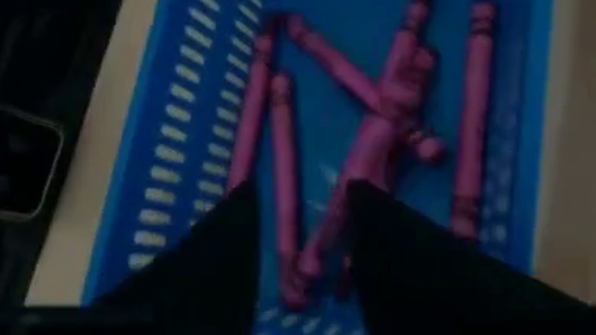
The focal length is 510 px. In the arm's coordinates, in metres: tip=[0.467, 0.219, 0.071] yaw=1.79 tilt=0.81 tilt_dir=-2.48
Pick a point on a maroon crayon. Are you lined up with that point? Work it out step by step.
Maroon crayon: pixel (366, 162)
Going straight down, the gripper lands at: (379, 233)
Offset right in the picture ≈ 0.001 m
Offset up in the picture ≈ 0.021 m
Picture right, in the arm's axes = (cos(yaw), sin(yaw)) = (cos(1.79), sin(1.79)) = (-0.217, 0.976)
Picture up, in the arm's axes = (-sin(yaw), cos(yaw)) = (-0.976, -0.217)
Move = offset right × picture right + offset up × picture up = 0.001 × (-0.217, 0.976) + 0.021 × (-0.976, -0.217) = (-0.021, -0.004) m
Target = tip + move = (0.467, 0.219) + (-0.021, -0.004) = (0.446, 0.215) m
Length of the move = √((-0.021)² + (-0.004)²) = 0.021 m
Lined up (within 0.02 m)? 0.021 ≥ 0.02, so no
